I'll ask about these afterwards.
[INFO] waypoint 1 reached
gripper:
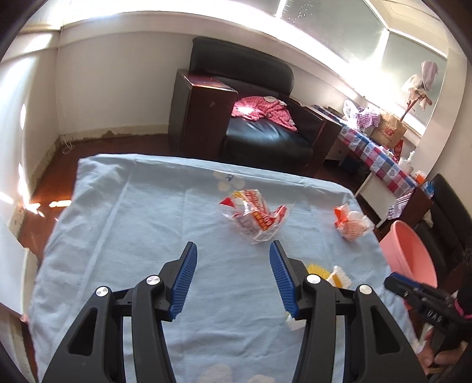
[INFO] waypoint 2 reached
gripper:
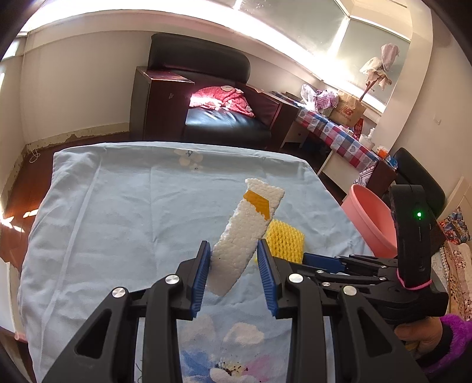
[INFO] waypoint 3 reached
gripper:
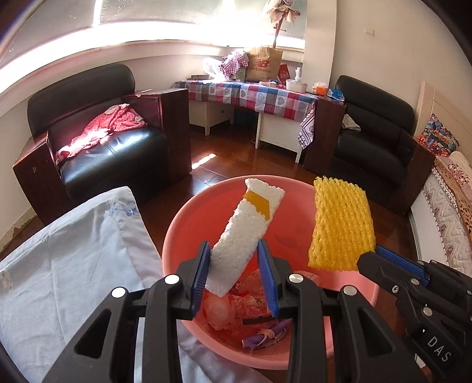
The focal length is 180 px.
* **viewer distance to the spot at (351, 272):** 6.9 inches.
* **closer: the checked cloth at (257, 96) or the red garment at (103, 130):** The red garment.
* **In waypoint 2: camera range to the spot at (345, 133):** 49.8 inches.
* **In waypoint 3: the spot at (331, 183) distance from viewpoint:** 5.0 inches.
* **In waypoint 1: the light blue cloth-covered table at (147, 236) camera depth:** 7.3 inches.
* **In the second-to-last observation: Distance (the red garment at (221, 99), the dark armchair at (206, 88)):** 5.2 inches.
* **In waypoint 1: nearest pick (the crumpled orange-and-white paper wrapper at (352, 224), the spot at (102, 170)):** The spot at (102, 170).
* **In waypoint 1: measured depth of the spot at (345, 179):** 65.5 inches.
